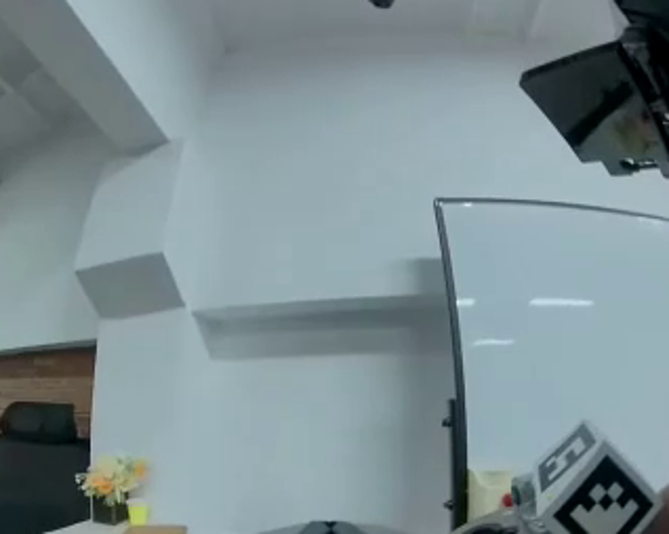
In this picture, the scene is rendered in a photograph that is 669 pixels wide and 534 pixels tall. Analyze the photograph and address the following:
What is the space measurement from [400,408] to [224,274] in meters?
0.759

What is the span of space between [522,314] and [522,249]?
0.196 meters

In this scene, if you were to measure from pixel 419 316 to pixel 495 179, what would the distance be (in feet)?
1.935

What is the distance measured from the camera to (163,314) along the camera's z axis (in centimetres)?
102.4

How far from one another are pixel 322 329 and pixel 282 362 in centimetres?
18.6

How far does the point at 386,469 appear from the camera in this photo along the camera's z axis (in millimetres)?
867

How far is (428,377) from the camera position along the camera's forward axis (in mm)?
994

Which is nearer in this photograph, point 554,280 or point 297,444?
point 554,280

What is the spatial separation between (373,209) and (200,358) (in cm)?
79.6

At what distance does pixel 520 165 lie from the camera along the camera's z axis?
3.896 feet

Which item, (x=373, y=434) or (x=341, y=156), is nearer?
(x=373, y=434)

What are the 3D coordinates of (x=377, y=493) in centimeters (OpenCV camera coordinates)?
(14.6, 71.0, 83.4)

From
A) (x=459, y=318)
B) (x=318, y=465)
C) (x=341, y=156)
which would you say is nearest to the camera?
(x=459, y=318)

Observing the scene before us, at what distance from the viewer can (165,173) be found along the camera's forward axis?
1110 millimetres

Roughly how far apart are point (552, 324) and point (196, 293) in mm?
1104

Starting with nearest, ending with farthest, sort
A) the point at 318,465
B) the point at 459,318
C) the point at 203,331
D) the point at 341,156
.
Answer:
the point at 459,318 < the point at 318,465 < the point at 203,331 < the point at 341,156

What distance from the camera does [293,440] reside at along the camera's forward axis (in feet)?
3.091

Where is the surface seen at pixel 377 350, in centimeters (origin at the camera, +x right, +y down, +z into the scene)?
(14.9, 27.8, 105.5)

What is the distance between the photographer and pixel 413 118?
4.390 feet

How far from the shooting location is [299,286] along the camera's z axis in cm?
102.8

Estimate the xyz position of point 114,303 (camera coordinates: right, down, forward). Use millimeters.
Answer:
(-799, 90, 1033)

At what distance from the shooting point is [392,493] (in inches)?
32.64
